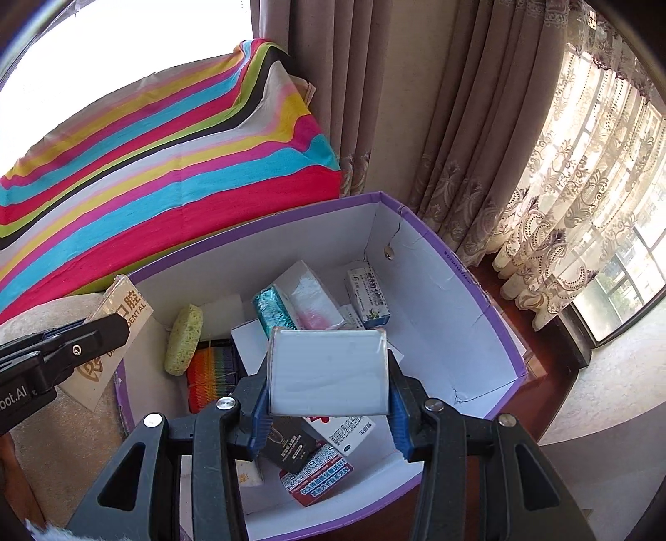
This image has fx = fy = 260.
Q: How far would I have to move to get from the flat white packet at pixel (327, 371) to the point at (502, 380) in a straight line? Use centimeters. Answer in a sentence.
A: In the real scene, the flat white packet at pixel (327, 371) and the point at (502, 380) are separated by 19.6 centimeters, point to point.
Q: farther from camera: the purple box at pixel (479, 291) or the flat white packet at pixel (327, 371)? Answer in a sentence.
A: Between the purple box at pixel (479, 291) and the flat white packet at pixel (327, 371), the more distant from the lens is the purple box.
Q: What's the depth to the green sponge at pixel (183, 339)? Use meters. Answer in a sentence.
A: The green sponge at pixel (183, 339) appears at a camera distance of 0.211 meters.
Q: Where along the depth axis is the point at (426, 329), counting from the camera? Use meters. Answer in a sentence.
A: The camera sees the point at (426, 329) at a depth of 0.283 meters.
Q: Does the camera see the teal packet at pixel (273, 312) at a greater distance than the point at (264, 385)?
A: Yep.
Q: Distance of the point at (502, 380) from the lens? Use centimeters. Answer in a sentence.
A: Looking through the camera, the point at (502, 380) is about 18.6 centimeters away.
